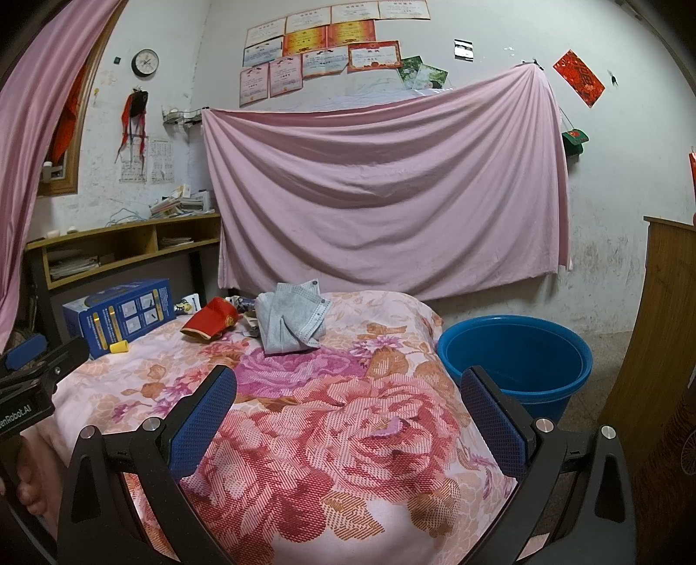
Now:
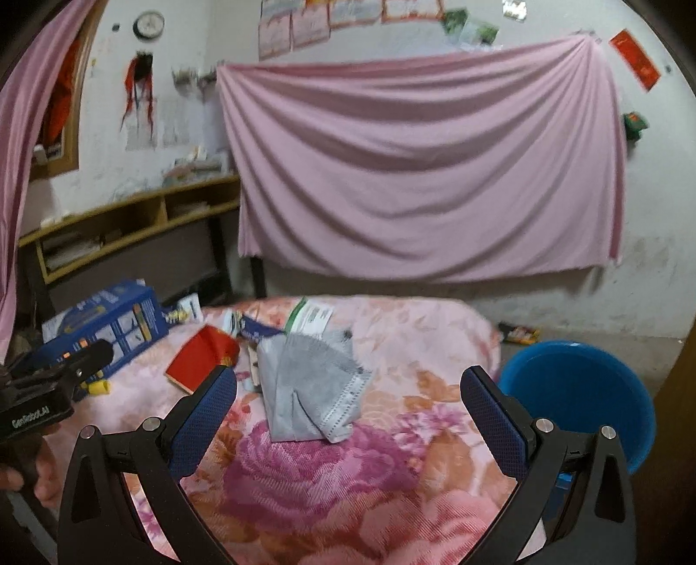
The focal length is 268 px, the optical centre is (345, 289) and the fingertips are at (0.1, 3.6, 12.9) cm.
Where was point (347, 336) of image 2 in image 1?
[314, 284]
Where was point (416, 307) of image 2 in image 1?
[368, 295]
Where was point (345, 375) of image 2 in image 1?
[313, 304]
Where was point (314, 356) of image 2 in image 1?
[294, 294]
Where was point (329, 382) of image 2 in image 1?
[304, 309]
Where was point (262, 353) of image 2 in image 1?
[259, 302]
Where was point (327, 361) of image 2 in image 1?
[302, 297]
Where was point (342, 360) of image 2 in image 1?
[311, 296]
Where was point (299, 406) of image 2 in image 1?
[284, 326]
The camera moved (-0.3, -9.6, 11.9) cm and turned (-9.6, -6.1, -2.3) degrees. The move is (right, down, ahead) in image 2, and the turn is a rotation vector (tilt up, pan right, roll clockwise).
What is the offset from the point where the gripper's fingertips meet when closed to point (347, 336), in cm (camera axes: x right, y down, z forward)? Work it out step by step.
In image 1: (314, 284)
Lens distortion: small
With the camera's turn undone = (314, 284) rotated by (9.6, 6.1, 2.3) degrees = (344, 238)
Shift in y = 238 − 336 = -98 px
Pixels from centre = 238 − 289 = -51 px
Depth = (focal length × move down − pixels from centre × move ahead) ÷ shift = (268 × (-9.6) − (-51) × 11.9) ÷ (-98) = (-2572.8 − (-606.9)) ÷ (-98) = -1965.9 ÷ (-98) = 20.1 cm
Right of the camera = (x − centre x) × depth ÷ focal length = (347 − 345) × 20.1 ÷ 268 = 0.2 cm
Down from the camera = (y − centre y) × depth ÷ focal length = (336 − 289) × 20.1 ÷ 268 = 3.5 cm
Offset = (right, down, depth) − fingertips = (0.2, 3.5, 20.1) − (0.1, 3.6, 12.9) = (0.1, -0.1, 7.2) cm
Between the fingers? no
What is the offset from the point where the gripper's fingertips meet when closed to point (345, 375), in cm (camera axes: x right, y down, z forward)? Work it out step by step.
In image 1: (313, 304)
Lens distortion: small
With the camera's turn undone = (313, 304) rotated by (9.6, 6.1, 2.3) degrees = (342, 258)
Shift in y = 258 − 375 = -117 px
Pixels from centre = 258 − 289 = -31 px
Depth = (focal length × move down − pixels from centre × move ahead) ÷ shift = (268 × (-9.6) − (-31) × 11.9) ÷ (-117) = (-2572.8 − (-368.9)) ÷ (-117) = -2203.9 ÷ (-117) = 18.8 cm
Right of the camera ≈ 0.0 cm
Down from the camera ≈ 6.2 cm
Offset = (right, down, depth) − fingertips = (0.0, 6.2, 18.8) − (0.1, 3.6, 12.9) = (-0.1, 2.6, 5.9) cm
Between the fingers? no
